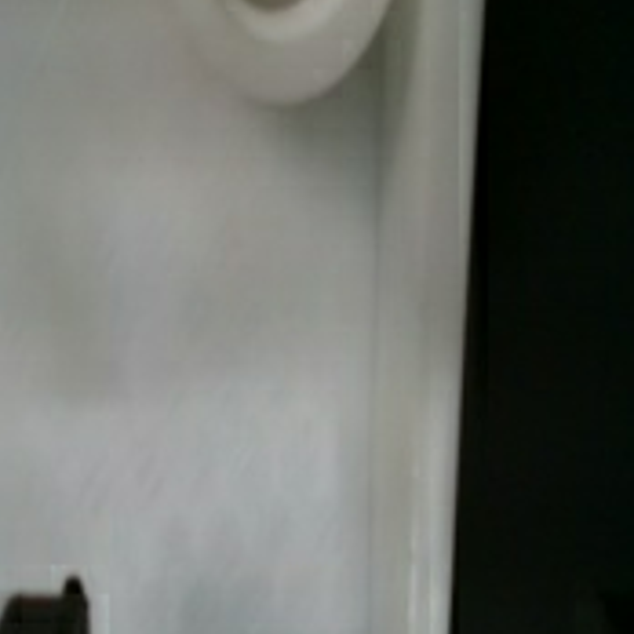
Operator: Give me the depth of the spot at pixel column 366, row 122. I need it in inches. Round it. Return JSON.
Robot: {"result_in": 4}
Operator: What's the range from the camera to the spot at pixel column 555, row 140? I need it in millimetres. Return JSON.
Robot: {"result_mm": 108}
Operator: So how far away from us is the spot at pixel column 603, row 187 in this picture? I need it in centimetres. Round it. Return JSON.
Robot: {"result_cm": 11}
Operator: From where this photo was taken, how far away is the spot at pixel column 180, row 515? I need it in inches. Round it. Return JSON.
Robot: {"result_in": 4}
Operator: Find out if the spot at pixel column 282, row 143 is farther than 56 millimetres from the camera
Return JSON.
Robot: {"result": true}
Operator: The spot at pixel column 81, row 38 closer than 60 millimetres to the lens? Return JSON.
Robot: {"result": false}
